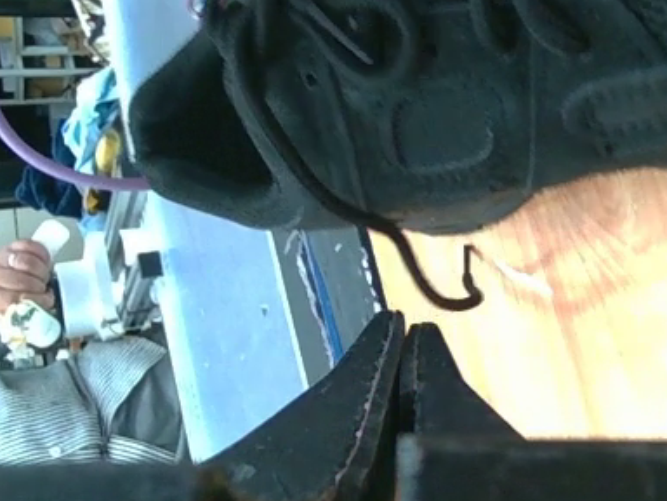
foreground pick, the spot at (211, 258) vs the spot at (193, 166) - The spot at (193, 166).
foreground pick, the spot at (660, 70) vs the spot at (283, 148) - The spot at (660, 70).
foreground pick, the spot at (202, 272) vs the spot at (624, 280) - The spot at (624, 280).
the spot at (414, 367) observed depth - 111 mm.
range the spot at (211, 258) to the spot at (193, 166) - 422 mm.
the spot at (624, 280) / the spot at (283, 148) distance - 111 mm.
the spot at (414, 367) to the spot at (660, 70) straight line - 58 mm.
